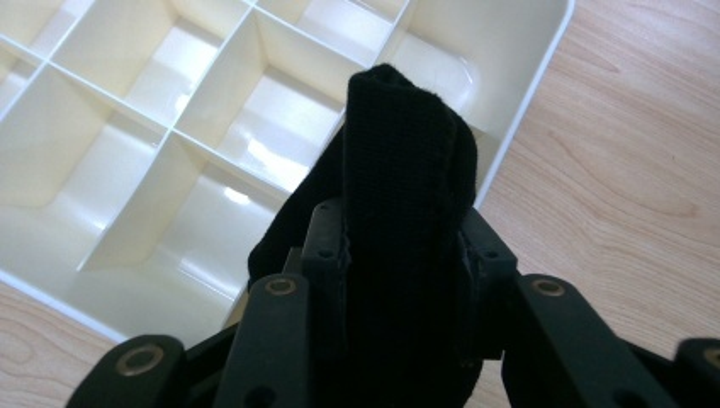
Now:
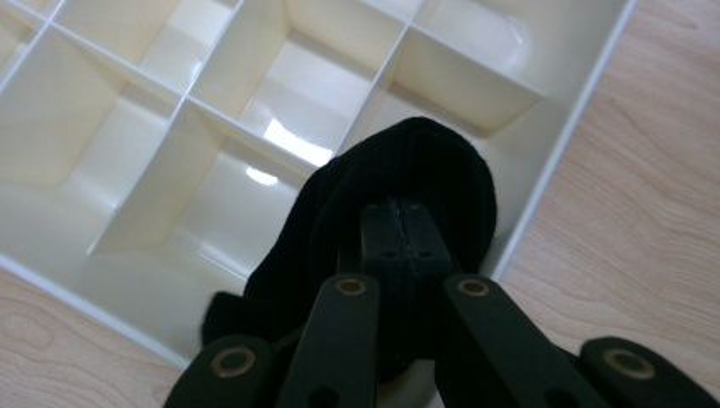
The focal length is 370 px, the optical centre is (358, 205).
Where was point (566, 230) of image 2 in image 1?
[513, 246]
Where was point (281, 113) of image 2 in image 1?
[257, 141]
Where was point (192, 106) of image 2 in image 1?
[177, 137]
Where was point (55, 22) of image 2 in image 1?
[52, 62]
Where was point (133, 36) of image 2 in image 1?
[121, 70]
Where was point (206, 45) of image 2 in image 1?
[189, 79]
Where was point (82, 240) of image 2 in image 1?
[70, 258]
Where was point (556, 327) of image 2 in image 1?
hidden
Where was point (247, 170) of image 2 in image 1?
[225, 192]
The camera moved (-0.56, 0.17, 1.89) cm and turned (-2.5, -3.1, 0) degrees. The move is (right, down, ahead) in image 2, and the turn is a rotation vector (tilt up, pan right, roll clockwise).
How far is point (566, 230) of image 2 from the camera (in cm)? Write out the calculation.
In image 1: (513, 246)
Lens distortion: small
Without the rotation = (513, 246) rotated by (2.5, 3.1, 0) degrees = (536, 231)
Parallax in x = 536 - 566 = -30 px
Pixels from centre = 536 - 358 = 178 px
Depth = (focal length * move right - pixels from centre * move ahead) / parallax = (370 * (-0.56) - 178 * 1.89) / (-30) = (-207.2 - 336.42) / (-30) = -543.62 / (-30) = 18.1 cm
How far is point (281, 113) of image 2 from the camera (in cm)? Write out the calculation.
In image 1: (257, 141)
Lens distortion: small
Without the rotation = (257, 141) rotated by (2.5, 3.1, 0) degrees = (277, 125)
Parallax in y = 125 - 113 = 12 px
Pixels from centre = 125 - 205 = -80 px
Depth = (focal length * move down - pixels from centre * move ahead) / parallax = (370 * 0.17 - (-80) * 1.89) / 12 = (62.9 - (-151.2)) / 12 = 214.1 / 12 = 17.8 cm
